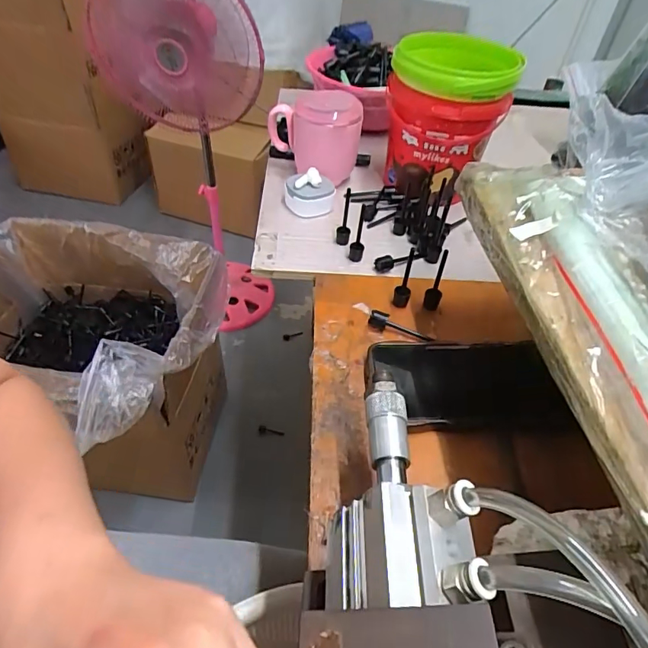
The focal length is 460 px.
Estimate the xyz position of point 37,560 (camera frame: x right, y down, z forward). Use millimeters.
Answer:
(-116, 96, 188)

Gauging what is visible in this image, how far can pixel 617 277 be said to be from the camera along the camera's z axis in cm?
24.4

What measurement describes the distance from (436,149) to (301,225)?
0.167 meters

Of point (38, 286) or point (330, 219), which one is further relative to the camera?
point (38, 286)

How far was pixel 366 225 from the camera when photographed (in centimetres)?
52.4

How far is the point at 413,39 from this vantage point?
1.636 feet

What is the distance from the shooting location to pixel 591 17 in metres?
1.370

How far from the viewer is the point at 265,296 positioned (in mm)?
1433

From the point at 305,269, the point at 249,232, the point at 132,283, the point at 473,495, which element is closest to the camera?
the point at 473,495

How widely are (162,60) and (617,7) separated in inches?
53.76

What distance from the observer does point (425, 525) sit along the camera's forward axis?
0.201m

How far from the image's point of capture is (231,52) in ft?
3.103

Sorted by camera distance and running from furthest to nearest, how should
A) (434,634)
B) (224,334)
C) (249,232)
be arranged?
(249,232)
(224,334)
(434,634)

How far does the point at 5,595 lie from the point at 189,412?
73.8 cm

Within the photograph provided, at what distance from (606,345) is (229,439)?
3.371 feet

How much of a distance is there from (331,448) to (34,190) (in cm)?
197.7

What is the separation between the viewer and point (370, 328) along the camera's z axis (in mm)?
405

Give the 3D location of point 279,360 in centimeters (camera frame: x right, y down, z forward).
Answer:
(-12.5, 10.2, 130.1)

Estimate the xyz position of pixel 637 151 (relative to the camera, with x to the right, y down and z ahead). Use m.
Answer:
(0.177, -0.097, 0.261)

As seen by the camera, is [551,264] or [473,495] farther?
[551,264]

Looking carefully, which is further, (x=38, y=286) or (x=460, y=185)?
(x=38, y=286)

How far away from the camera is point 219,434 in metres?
1.147

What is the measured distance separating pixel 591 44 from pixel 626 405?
172.3 cm
